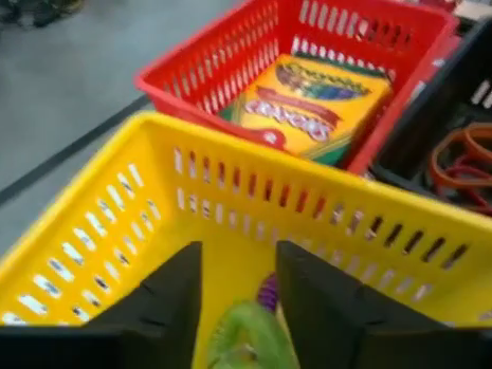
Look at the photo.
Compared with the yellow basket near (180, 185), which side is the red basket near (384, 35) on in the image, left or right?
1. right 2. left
1
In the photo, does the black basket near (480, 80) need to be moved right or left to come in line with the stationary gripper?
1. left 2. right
1
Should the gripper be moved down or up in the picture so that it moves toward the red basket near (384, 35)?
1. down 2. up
2
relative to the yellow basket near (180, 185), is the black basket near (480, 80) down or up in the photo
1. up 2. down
1
